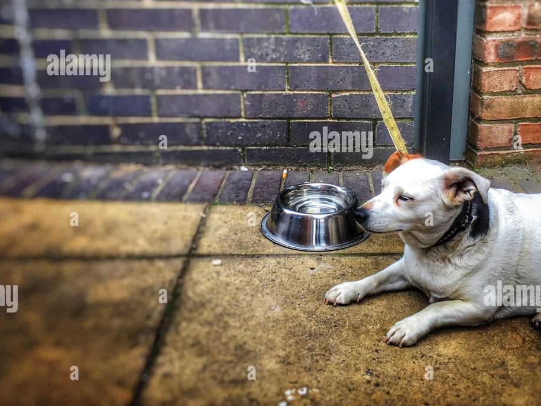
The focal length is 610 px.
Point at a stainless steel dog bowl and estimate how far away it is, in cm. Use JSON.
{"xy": [313, 218], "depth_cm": 142.4}
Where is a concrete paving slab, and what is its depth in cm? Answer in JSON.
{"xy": [336, 353], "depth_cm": 125.0}
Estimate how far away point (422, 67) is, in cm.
124.4
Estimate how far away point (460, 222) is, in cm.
131.4
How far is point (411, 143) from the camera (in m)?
1.314
